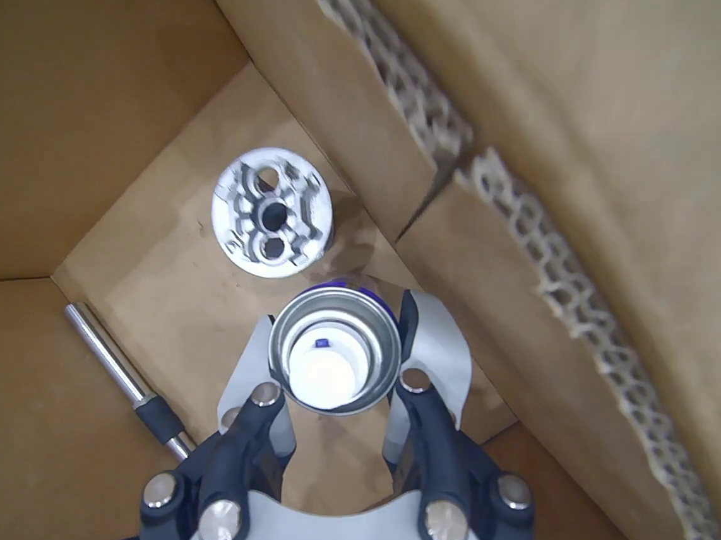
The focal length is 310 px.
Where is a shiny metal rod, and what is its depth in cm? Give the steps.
Pixel: (83, 319)
Edge pixels: (73, 303), (145, 401)
Apparent size = √((145 − 73)² + (401 − 303)²) = 122 px
Actual size ≈ 8.8 cm
Depth = focal length × actual size / apparent size = 310 × 8.8 / 122 = 22.4 cm
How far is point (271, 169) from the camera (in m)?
0.151
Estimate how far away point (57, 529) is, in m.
0.146
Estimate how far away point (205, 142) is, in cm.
19.2
